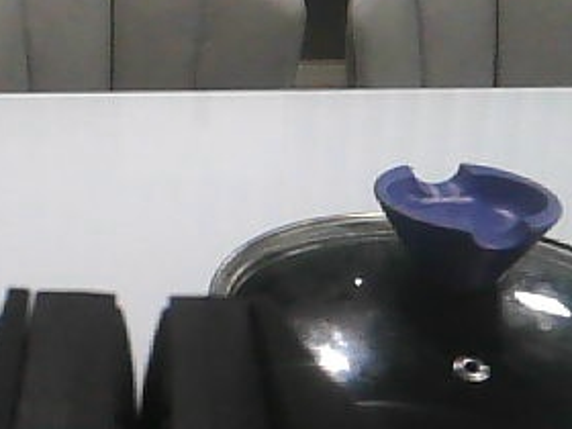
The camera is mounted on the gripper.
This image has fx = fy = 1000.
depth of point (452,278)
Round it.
0.35 meters

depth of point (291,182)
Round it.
0.73 meters

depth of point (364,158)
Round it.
0.78 meters

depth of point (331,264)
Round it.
0.40 meters

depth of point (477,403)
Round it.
0.31 meters

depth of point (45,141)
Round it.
0.77 meters

